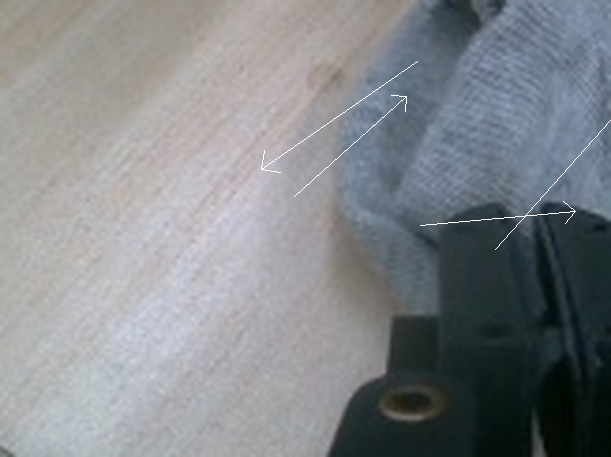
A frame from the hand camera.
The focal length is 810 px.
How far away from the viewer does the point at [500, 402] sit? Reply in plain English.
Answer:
Looks like 7.1 centimeters.
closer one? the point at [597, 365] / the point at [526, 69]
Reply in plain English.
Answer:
That would be the point at [597, 365].
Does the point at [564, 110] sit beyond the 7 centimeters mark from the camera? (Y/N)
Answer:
Y.
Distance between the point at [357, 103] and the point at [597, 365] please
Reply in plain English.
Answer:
Close to 6.6 centimeters.
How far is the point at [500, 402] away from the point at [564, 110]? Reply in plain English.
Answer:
My estimate is 5.4 centimeters.
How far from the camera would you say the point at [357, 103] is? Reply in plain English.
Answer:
About 12.5 centimeters from the camera.
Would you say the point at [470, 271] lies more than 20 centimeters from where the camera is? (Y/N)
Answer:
N.
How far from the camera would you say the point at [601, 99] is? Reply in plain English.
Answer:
Roughly 11.6 centimeters.
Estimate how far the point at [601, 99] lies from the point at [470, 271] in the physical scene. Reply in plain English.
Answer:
About 4.7 centimeters.
